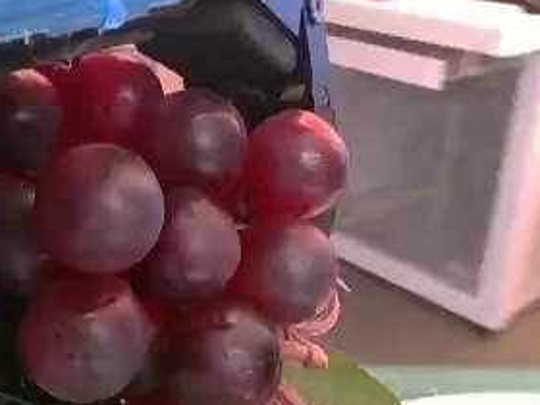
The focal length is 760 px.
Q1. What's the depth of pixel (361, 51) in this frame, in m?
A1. 1.756 metres

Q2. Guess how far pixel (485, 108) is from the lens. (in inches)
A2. 72.3 inches

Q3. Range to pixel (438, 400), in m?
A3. 0.328 metres

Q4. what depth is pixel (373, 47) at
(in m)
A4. 1.731 metres

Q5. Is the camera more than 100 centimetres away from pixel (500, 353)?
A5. yep

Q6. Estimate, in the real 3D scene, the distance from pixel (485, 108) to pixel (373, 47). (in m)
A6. 0.319 metres

